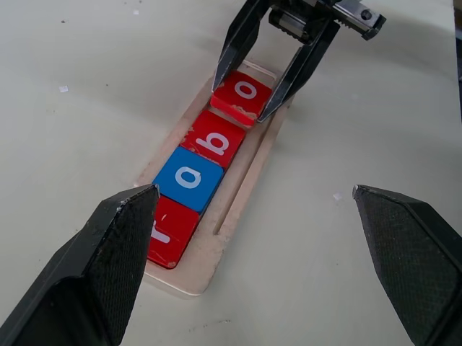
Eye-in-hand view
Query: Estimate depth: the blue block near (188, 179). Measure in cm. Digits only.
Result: 15.7
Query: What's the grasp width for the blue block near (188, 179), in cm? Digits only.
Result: 3.1
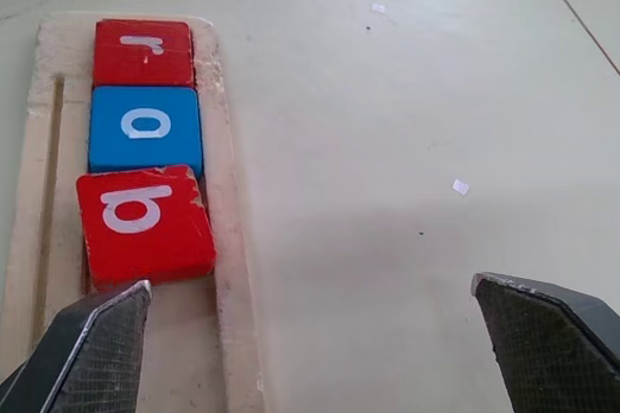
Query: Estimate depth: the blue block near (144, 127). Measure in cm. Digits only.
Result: 13.8
